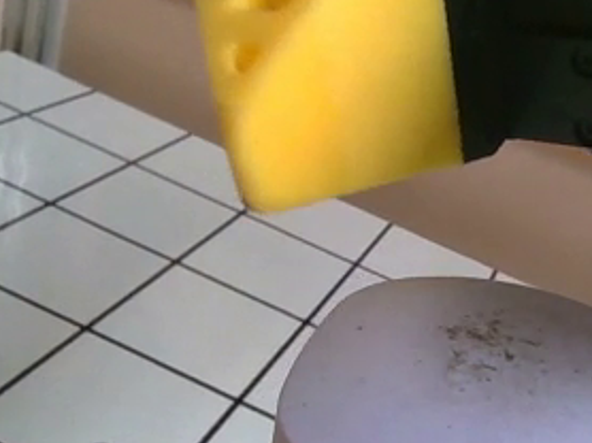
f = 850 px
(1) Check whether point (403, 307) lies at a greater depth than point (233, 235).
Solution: no
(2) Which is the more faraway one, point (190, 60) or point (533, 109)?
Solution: point (190, 60)
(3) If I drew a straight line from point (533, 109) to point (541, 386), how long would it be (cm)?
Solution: 10.2 cm
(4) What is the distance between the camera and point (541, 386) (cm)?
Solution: 7.8 cm
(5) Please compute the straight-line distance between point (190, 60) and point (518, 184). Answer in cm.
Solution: 33.3 cm
